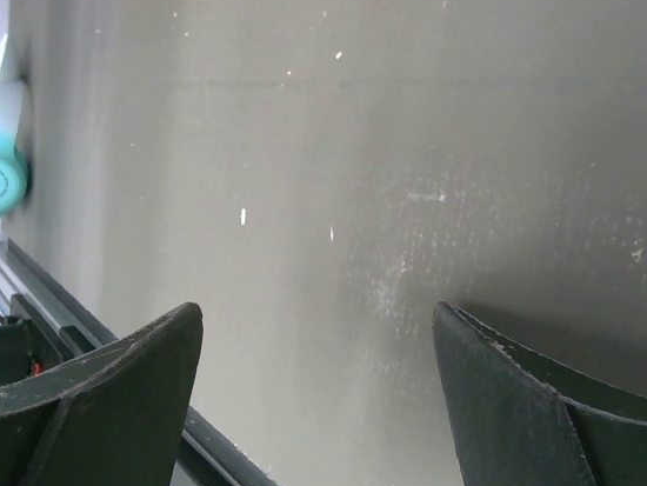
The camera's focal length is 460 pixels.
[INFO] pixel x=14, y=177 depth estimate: 483 mm
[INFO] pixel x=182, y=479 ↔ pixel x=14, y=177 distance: 383 mm
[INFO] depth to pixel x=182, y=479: 272 mm
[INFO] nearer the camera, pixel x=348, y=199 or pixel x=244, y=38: pixel x=348, y=199
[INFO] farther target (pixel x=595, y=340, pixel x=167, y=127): pixel x=167, y=127
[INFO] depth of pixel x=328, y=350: 190 mm
